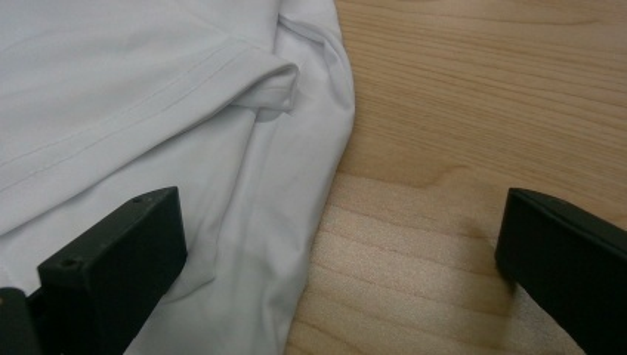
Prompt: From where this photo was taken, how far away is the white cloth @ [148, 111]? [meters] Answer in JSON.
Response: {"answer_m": 0.10}

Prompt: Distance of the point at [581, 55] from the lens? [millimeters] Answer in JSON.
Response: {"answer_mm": 135}

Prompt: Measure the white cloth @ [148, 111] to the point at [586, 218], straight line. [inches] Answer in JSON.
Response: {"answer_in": 5}

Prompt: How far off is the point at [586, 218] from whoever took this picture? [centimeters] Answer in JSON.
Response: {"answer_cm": 7}

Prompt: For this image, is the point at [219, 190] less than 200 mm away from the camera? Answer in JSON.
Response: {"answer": true}

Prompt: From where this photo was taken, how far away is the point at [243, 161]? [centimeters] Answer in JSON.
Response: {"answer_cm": 11}

